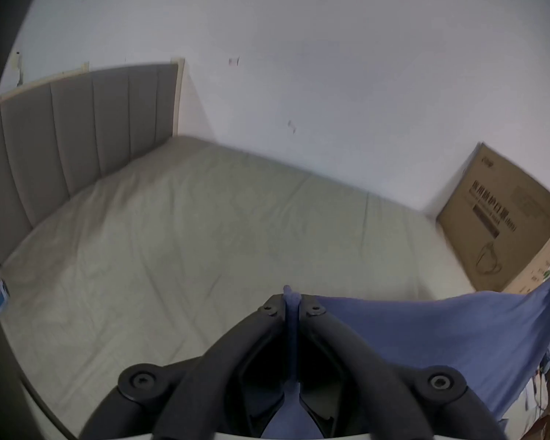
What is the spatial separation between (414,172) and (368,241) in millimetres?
526

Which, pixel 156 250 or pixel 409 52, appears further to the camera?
pixel 409 52

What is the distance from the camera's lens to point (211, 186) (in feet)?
2.182

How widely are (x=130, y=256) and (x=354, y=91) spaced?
944 mm

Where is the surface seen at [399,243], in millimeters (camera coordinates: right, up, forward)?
(448, -91, 667)

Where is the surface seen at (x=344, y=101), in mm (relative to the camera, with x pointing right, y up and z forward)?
(284, 495, 743)

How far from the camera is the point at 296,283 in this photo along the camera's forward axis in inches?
17.97

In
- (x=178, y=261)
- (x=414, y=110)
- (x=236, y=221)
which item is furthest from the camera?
(x=414, y=110)

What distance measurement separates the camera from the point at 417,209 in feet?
3.133

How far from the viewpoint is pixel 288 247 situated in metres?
0.537

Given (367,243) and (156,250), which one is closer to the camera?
(156,250)

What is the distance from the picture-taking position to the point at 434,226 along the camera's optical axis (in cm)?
84.5

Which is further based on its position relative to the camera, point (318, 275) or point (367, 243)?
point (367, 243)

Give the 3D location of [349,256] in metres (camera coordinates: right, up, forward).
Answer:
(0.208, -0.105, 0.559)

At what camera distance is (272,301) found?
10.1 centimetres

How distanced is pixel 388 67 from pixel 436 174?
1.899ft

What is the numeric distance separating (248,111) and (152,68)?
0.468m

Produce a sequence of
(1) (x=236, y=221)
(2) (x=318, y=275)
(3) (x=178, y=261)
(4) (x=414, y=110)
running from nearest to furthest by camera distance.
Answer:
(3) (x=178, y=261) → (2) (x=318, y=275) → (1) (x=236, y=221) → (4) (x=414, y=110)

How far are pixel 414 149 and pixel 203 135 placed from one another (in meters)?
1.029

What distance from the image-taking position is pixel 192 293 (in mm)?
379

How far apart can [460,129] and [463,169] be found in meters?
0.226

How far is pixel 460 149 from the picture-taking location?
0.707 m

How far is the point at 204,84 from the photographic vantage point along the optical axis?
803mm
